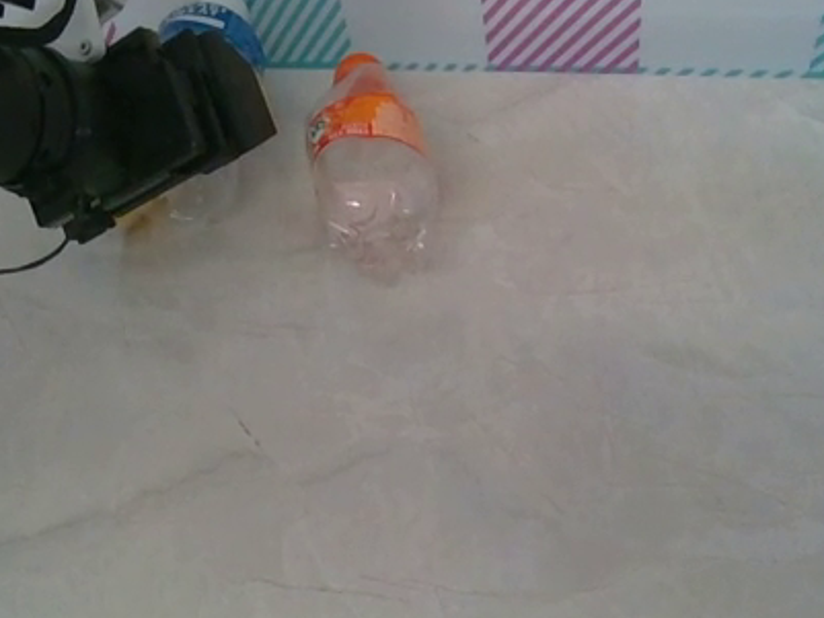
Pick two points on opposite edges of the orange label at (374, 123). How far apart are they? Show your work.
Physical span ≈ 5.2 cm
Opposite edges: (310, 126), (419, 122)
Span in the image = √((419 - 310)² + (126 - 122)²) = 109 px
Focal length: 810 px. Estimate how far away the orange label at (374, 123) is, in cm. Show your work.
Depth = focal length × physical span / span in the image = 810 × 5.2 / 109 = 38.6 cm
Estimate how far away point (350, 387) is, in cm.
36.6
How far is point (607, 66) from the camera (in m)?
0.457
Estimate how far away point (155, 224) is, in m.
0.456
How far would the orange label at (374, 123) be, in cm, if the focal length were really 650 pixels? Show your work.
Depth = focal length × physical span / span in the image = 650 × 5.2 / 109 = 31.0 cm
